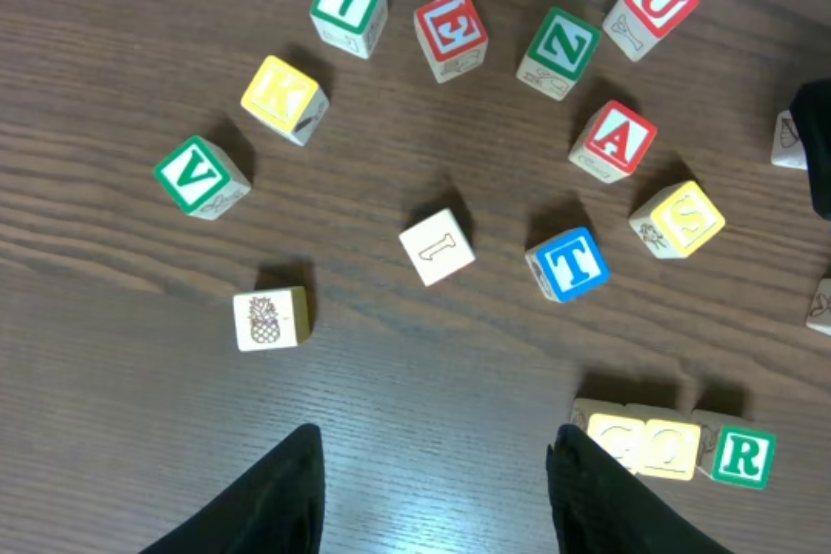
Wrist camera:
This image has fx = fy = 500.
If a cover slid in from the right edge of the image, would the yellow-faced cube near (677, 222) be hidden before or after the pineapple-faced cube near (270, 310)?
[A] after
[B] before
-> B
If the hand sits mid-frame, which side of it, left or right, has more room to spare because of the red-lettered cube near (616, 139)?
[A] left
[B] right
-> A
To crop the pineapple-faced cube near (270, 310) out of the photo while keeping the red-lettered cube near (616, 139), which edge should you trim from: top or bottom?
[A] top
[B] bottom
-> B
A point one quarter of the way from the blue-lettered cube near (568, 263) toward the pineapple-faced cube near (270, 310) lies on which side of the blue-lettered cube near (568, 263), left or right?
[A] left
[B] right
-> A
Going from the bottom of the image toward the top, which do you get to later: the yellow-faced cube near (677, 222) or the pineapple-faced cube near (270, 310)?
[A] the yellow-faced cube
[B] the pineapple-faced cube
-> A
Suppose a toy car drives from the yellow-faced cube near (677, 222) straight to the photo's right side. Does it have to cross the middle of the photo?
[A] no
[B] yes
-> A
